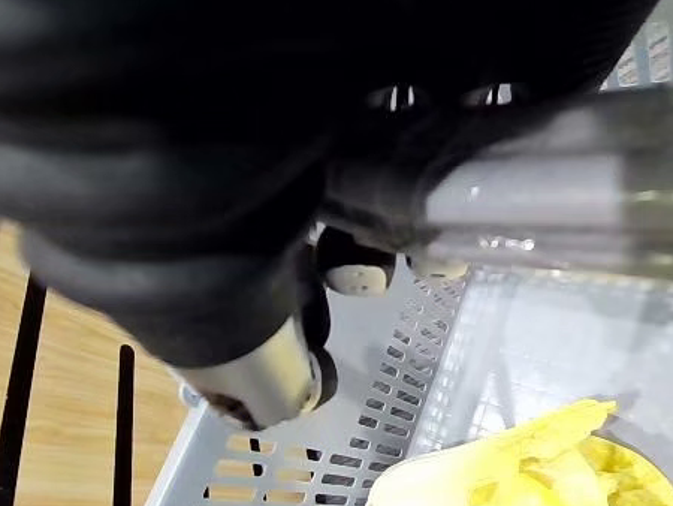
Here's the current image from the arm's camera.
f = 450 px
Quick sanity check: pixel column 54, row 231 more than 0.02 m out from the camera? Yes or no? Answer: Yes
